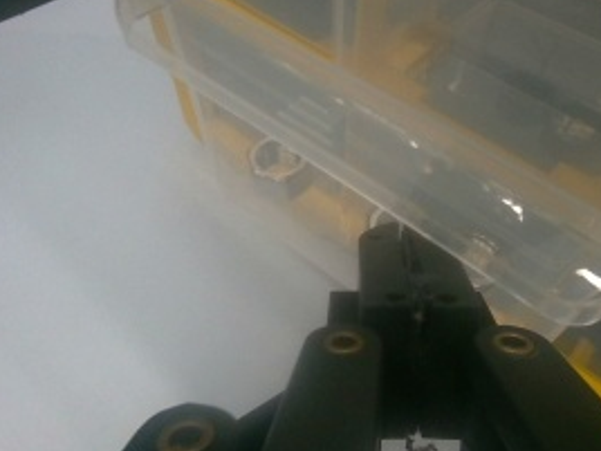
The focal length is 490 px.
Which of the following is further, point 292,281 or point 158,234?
point 158,234

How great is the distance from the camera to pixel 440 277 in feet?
0.304

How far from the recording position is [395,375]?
8.2 cm

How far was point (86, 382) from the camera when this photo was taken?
0.858 ft

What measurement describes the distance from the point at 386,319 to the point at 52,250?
281 mm

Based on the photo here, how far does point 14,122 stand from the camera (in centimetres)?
38.1

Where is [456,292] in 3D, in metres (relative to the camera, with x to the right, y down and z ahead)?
(0.029, 0.012, 0.086)

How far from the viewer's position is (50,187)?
1.121 ft

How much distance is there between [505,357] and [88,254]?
0.941 ft

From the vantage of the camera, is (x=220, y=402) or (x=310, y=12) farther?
(x=220, y=402)

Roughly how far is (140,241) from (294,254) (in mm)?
96

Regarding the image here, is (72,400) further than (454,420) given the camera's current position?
Yes

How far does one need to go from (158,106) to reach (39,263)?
0.483ft

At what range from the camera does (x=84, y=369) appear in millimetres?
266

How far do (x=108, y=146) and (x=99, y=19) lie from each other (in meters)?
0.165

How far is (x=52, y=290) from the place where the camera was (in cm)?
29.5

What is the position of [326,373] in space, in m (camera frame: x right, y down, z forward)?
(0.004, 0.021, 0.068)

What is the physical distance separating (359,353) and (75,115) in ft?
1.215

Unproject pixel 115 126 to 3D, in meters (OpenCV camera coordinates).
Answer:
(-0.134, -0.072, 0.375)

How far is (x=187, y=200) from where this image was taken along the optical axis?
33.1 cm

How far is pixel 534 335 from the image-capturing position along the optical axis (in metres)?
0.073

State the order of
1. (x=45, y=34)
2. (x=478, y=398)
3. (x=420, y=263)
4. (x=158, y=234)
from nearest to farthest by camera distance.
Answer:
1. (x=478, y=398)
2. (x=420, y=263)
3. (x=158, y=234)
4. (x=45, y=34)

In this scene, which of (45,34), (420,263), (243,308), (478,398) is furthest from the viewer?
(45,34)
